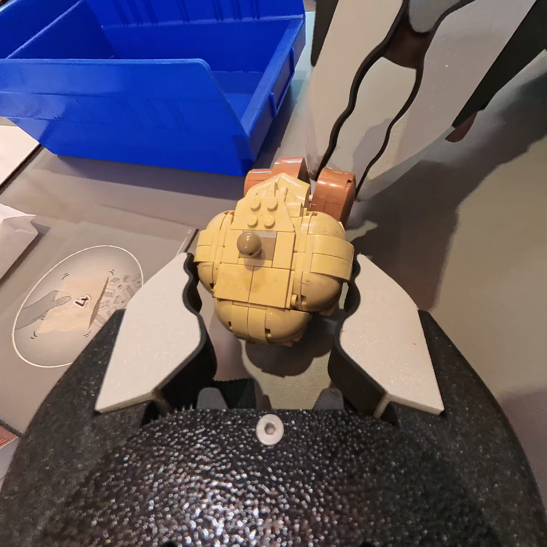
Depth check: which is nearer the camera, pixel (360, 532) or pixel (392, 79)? pixel (360, 532)
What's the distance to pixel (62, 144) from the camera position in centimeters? 26.7
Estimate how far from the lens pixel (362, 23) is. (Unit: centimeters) 10.1
